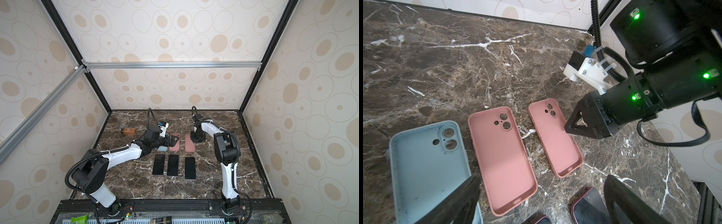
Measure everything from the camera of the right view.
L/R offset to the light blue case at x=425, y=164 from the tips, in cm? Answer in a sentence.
Measured sideways from the fingers, the position of the light blue case at x=425, y=164 is 15.2cm left.

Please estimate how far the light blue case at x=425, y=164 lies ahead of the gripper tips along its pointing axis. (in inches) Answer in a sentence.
Along the tool axis, the light blue case at x=425, y=164 sits beyond the tool tip by 2.4in.

